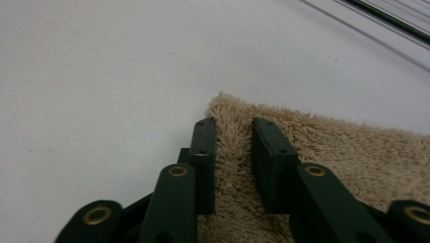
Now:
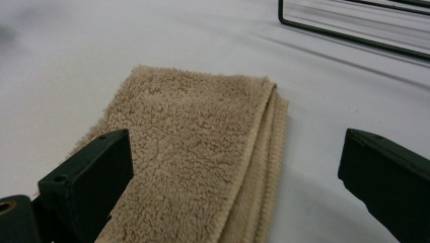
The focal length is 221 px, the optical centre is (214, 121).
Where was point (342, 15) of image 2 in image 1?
out of view
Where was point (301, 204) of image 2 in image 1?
hidden
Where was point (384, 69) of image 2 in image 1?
[361, 28]
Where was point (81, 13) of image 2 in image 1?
out of view
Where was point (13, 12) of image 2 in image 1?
out of view
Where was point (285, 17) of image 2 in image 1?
out of view
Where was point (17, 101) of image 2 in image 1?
out of view
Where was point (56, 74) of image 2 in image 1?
out of view
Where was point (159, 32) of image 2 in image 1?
out of view
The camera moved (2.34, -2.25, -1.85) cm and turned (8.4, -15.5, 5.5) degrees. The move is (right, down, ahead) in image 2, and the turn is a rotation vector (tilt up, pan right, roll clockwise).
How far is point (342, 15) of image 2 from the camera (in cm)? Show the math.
Match in image 1: out of view, so can't triangulate
Depth by eye ≈ 19.9 cm
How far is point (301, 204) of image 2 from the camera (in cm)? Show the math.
Match in image 1: hidden, so can't triangulate
Depth by eye ≈ 12.2 cm
